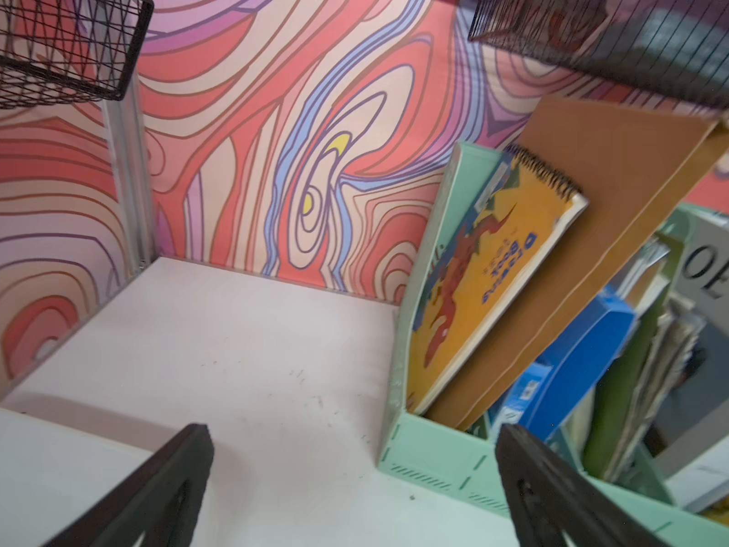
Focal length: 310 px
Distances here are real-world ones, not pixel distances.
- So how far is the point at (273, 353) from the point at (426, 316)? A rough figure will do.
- I get 22 centimeters.
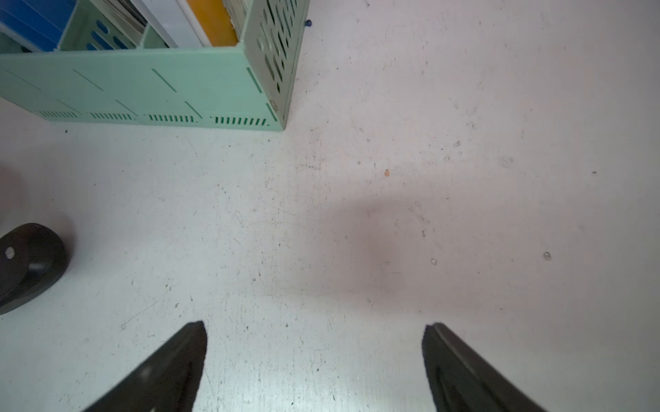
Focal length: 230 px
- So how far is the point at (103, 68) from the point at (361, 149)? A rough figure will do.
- I get 22 centimeters.
